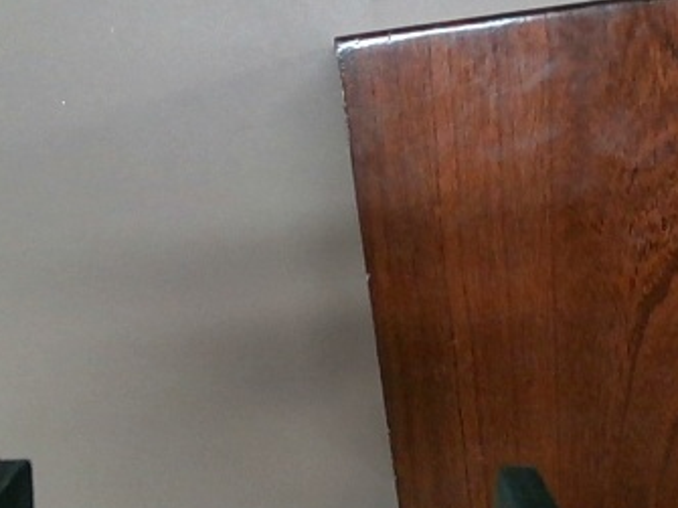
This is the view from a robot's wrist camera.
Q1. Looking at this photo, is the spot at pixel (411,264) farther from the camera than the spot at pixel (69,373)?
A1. Nope.

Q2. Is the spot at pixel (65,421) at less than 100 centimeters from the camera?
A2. Yep.

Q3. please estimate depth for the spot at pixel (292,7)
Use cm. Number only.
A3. 54.1

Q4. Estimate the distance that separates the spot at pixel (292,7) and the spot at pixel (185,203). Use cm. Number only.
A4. 16.2

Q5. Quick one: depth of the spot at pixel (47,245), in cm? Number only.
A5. 57.9

